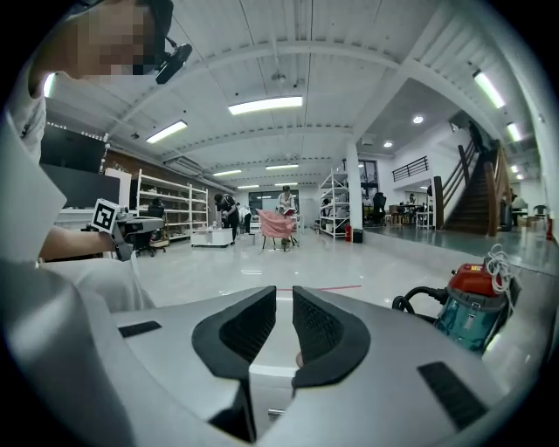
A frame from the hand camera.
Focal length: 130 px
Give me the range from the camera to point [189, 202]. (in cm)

Point [189, 202] has a depth from the camera of 418.3 centimetres.

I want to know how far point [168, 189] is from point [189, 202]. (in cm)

Point [168, 189] and point [189, 202] are 87.9 centimetres apart.

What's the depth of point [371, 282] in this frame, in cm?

Point [371, 282] sits 109.7 centimetres from the camera.

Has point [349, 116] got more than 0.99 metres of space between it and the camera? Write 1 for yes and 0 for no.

1

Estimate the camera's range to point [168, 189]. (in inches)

Looking through the camera, point [168, 189] is about 143.8 inches away.

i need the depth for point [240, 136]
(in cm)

Point [240, 136] sits 300.0 centimetres from the camera.

